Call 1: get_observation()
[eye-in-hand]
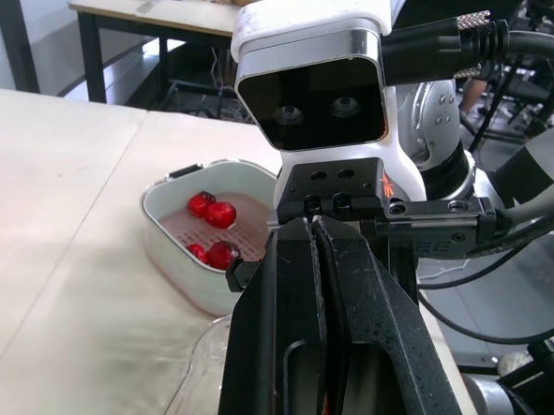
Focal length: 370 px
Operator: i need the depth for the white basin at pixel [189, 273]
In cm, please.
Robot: 31.8
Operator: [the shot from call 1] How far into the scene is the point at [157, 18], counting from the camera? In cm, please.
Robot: 101.3
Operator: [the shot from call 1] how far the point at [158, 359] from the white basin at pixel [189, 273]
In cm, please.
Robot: 7.4
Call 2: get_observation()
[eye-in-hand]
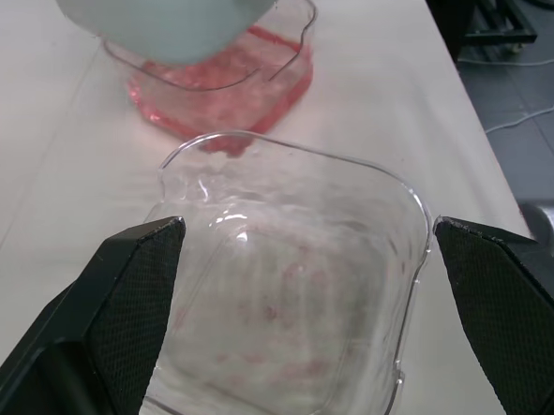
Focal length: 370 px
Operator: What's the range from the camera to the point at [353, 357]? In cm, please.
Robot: 21.8
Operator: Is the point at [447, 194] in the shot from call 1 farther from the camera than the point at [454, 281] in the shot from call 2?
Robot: Yes
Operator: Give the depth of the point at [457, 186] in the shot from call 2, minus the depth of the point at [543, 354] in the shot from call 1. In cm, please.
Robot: -16.4
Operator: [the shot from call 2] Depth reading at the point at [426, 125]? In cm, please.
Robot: 32.2
